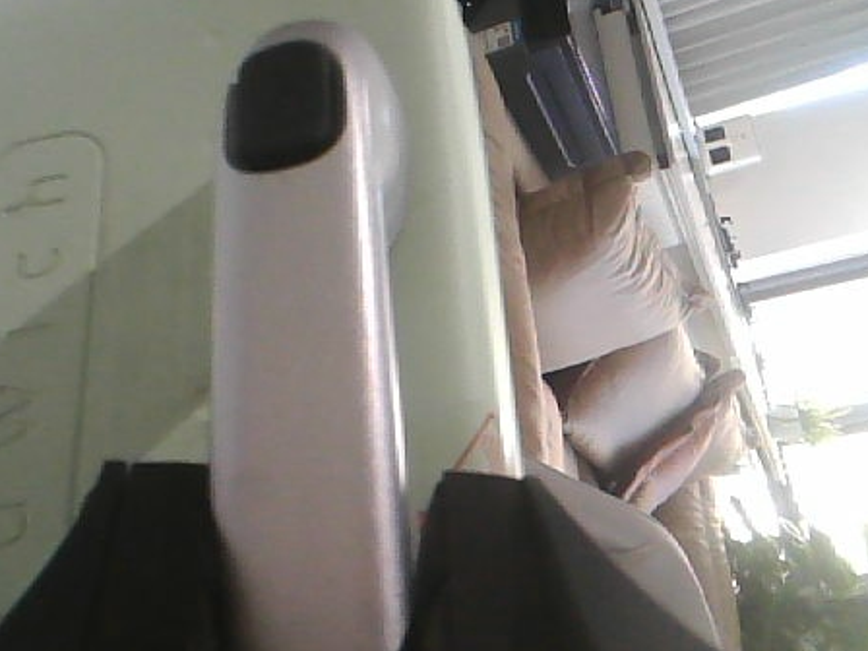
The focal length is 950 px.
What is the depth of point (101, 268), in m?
0.16
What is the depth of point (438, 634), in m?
0.09
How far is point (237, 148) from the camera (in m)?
0.11
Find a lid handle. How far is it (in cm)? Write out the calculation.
Location: (301, 378)
Opposite edges: (213, 424), (401, 418)
Apparent span = √((401 - 213)² + (424 - 418)²) = 188 px
Actual span ≈ 2.0 cm
Distance from the camera = focal length × actual span / apparent span = 950 × 2.0 / 188 = 10.1 cm
